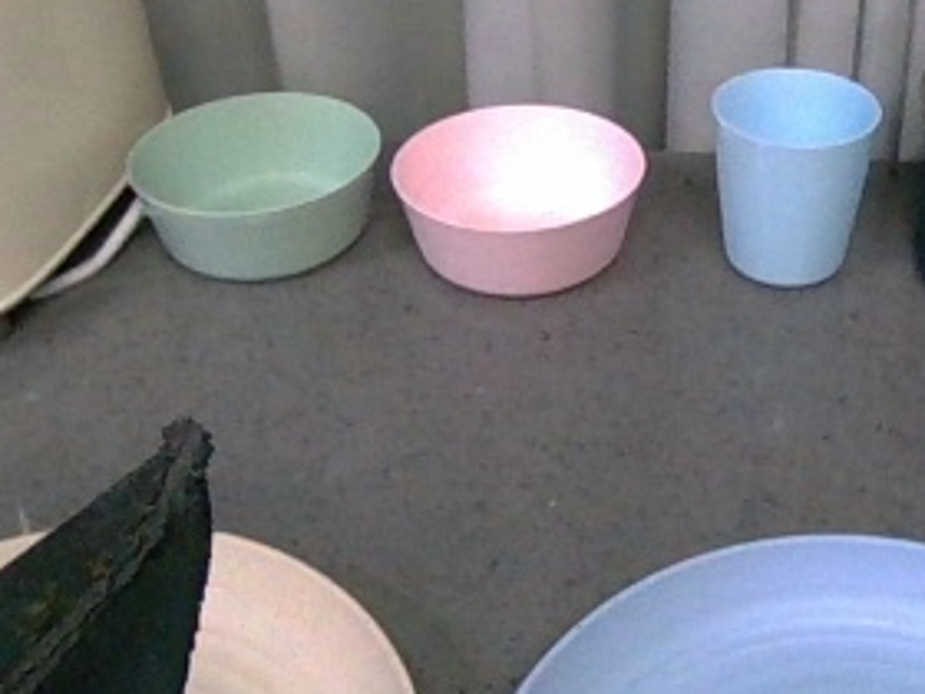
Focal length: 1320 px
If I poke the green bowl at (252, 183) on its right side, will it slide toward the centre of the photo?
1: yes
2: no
2: no
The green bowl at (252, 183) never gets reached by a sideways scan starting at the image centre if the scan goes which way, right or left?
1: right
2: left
1: right
